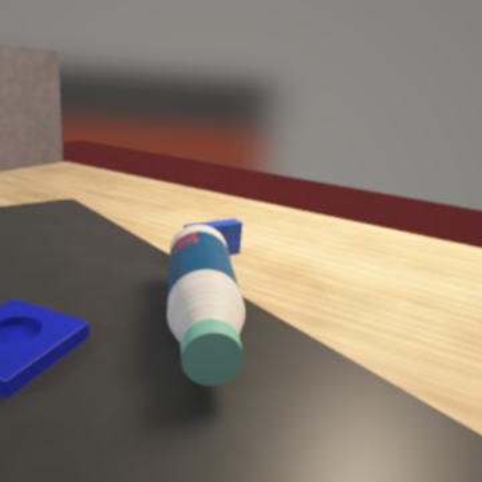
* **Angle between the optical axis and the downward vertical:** 70 degrees
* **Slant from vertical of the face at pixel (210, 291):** 72 degrees
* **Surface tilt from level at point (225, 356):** 90 degrees
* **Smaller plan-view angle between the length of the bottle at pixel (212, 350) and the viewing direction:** 10 degrees
